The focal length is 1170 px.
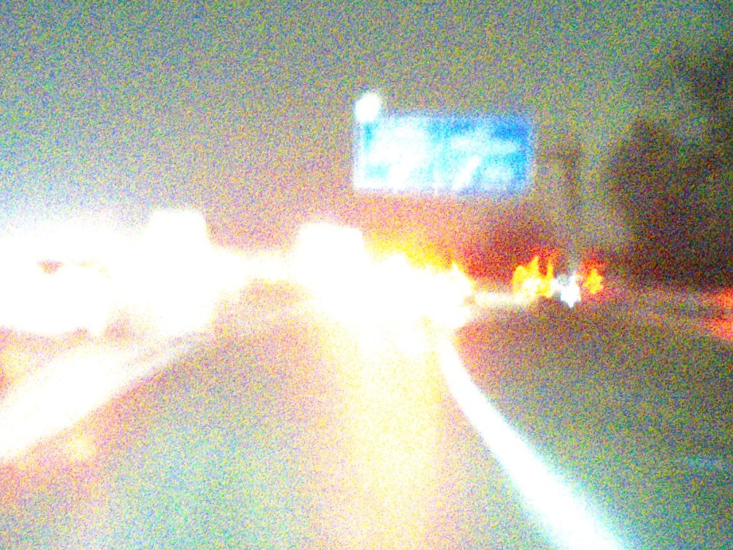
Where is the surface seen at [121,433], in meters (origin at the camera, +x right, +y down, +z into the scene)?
(-2.25, 1.38, 10.67)

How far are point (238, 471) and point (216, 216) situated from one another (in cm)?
4646

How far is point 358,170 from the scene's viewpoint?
181ft

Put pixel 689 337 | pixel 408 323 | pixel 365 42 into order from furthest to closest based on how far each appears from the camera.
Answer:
pixel 365 42 > pixel 408 323 > pixel 689 337

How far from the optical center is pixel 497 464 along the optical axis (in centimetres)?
963

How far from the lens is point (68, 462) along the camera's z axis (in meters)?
9.20

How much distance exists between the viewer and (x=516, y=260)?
2175 inches

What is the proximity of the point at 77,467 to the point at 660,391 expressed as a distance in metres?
8.91

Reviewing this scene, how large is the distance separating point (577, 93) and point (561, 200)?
4.77 m

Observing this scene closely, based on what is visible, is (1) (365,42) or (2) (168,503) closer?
(2) (168,503)

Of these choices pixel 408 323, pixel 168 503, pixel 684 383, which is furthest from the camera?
pixel 408 323

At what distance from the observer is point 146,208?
178 feet

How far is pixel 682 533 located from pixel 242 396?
765cm

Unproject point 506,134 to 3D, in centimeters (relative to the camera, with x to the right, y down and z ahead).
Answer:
(660, -629, 5510)

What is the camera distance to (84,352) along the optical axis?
2110cm

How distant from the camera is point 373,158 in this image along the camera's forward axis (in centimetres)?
5522

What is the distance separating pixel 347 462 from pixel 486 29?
4685 cm

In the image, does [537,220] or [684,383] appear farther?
[537,220]

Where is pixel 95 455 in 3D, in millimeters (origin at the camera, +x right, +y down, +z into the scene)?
(-2188, 1392, 9397)

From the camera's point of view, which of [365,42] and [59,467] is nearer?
[59,467]

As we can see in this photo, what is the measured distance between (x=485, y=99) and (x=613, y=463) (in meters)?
46.4

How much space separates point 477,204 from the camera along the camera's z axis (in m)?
55.2

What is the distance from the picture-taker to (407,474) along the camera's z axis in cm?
882
